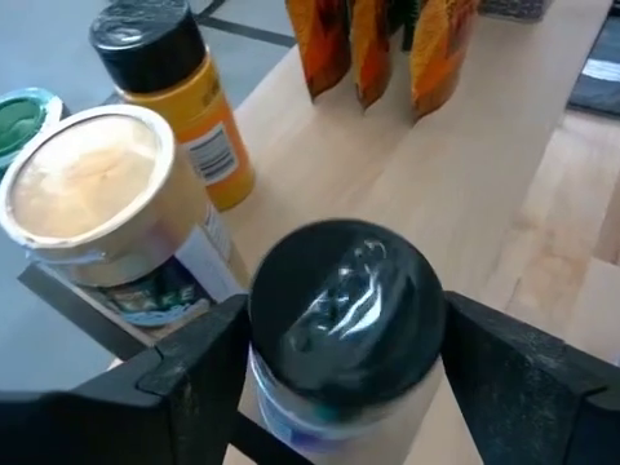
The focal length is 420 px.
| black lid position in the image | x=151, y=48 |
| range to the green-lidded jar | 155 millimeters |
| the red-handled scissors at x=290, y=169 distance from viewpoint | Not found |
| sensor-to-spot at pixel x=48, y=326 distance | 1270 millimeters |
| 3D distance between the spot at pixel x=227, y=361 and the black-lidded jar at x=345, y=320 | 25 millimeters |
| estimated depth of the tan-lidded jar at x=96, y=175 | 129 millimeters |
